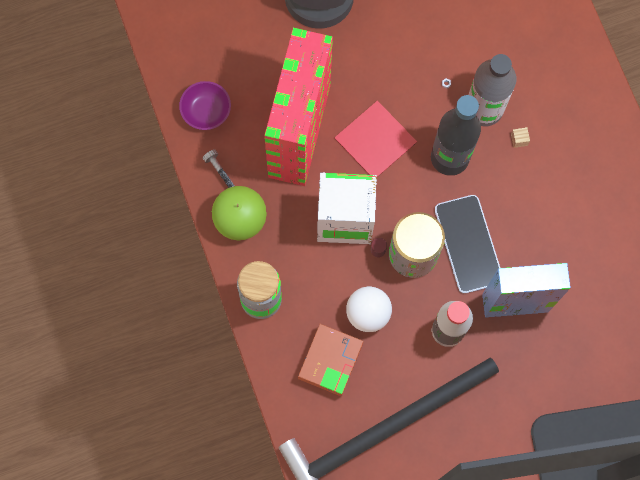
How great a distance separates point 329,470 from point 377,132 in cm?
52.0

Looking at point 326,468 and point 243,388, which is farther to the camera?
point 243,388

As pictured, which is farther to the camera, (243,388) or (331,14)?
(243,388)

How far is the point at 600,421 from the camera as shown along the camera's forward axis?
1.959 metres

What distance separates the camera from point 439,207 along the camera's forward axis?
2.038 metres

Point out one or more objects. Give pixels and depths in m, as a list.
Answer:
- ball (369, 309): 1.939 m
- tile (375, 139): 2.067 m

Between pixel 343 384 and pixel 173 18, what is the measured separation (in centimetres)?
63.8

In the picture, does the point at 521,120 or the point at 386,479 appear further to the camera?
the point at 521,120

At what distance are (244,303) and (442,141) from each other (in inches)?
14.45

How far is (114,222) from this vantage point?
2.660m

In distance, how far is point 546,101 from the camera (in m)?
2.090

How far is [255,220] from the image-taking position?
6.474 feet

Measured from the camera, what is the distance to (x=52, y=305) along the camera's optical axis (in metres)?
2.618

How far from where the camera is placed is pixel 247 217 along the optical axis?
6.451ft

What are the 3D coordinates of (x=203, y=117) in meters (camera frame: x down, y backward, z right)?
(-0.188, -2.073, -0.179)

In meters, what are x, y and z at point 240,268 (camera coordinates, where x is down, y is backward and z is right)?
(0.043, -2.020, -0.119)

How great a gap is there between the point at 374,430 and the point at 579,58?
0.668 metres

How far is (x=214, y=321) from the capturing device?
8.576ft
